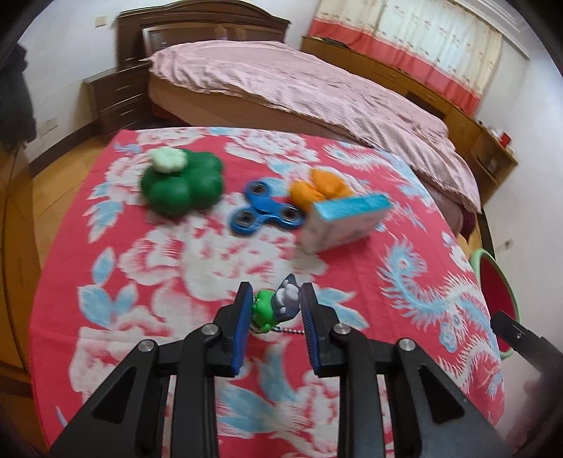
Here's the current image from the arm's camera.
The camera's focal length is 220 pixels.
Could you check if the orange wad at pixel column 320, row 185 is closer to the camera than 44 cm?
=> yes
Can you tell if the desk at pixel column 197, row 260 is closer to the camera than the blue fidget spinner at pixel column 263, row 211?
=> yes
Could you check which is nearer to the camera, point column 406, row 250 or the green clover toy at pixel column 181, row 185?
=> the green clover toy at pixel column 181, row 185
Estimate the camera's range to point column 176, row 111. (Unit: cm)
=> about 102 cm
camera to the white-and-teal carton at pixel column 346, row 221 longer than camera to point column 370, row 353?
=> yes
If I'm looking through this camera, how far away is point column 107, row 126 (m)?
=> about 0.95 m
